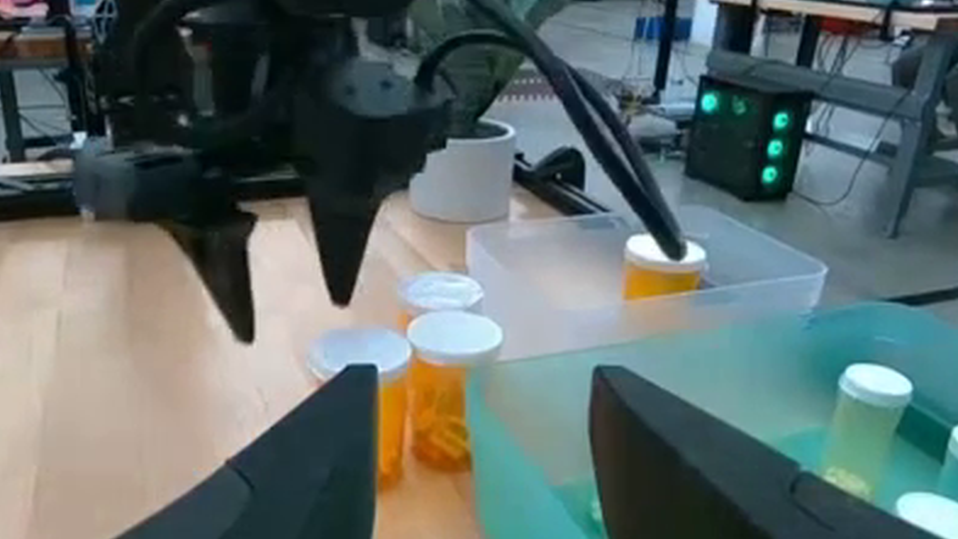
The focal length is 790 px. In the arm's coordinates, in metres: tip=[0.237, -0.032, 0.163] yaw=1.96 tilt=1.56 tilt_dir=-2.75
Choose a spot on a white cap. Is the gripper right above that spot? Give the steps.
White cap: at (452, 337)
Spot straight below the gripper: below the image
Offset right in the image ≈ 0.010 m
Offset up in the image ≈ 0.246 m
Image right, in the arm's axes = (cos(yaw), sin(yaw)) = (cos(1.96), sin(1.96)) = (-0.379, 0.925)
Image up, in the arm's axes = (-sin(yaw), cos(yaw)) = (-0.925, -0.379)
Move = offset right * image right + offset up * image up = 0.010 * (-0.379, 0.925) + 0.246 * (-0.925, -0.379) = (-0.231, -0.084) m
Goal = tip + move = (0.237, -0.032) + (-0.231, -0.084) = (0.006, -0.116) m
Distance to move = sqrt((-0.231)^2 + (-0.084)^2) = 0.246 m
Lined up (within 0.02 m)? 0.246 >= 0.02, so no
